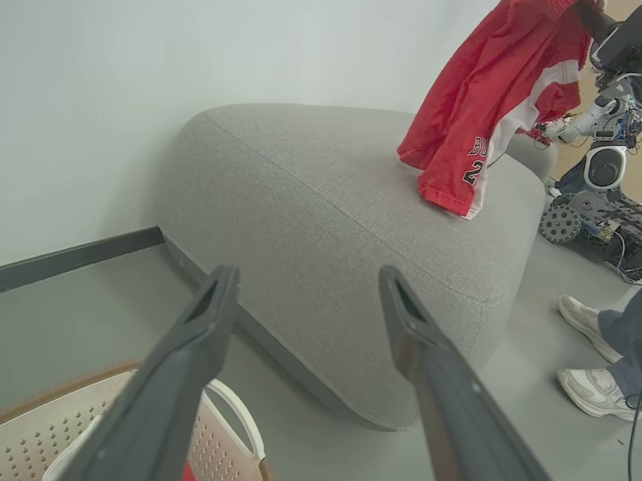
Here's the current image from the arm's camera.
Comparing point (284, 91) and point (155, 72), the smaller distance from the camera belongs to point (155, 72).
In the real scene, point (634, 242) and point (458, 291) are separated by 78 in, point to point.
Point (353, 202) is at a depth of 18 in.
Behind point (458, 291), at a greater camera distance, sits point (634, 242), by 54 in.
